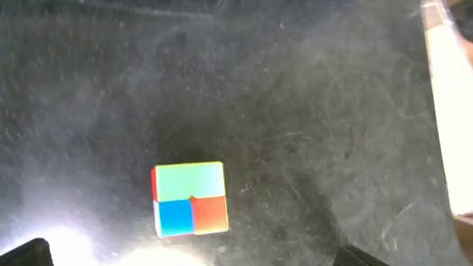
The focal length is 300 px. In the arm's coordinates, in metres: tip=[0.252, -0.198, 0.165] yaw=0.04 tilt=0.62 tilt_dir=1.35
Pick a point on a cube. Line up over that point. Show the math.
Cube: at (192, 199)
Going straight down, the gripper lands at: (166, 216)
Offset right in the image ≈ 0.017 m
Offset up in the image ≈ 0.011 m
Image right, in the arm's axes = (cos(yaw), sin(yaw)) = (cos(0.04), sin(0.04)) = (0.999, 0.040)
Image up, in the arm's axes = (-sin(yaw), cos(yaw)) = (-0.040, 0.999)
Move = offset right · image right + offset up · image up = 0.017 · (0.999, 0.040) + 0.011 · (-0.040, 0.999) = (0.017, 0.012) m
Goal = tip + move = (0.252, -0.198) + (0.017, 0.012) = (0.269, -0.186) m
Distance to move = √(0.017² + 0.012²) = 0.021 m
Already lined up (within 0.02 m)? 0.021 ≥ 0.02, so no
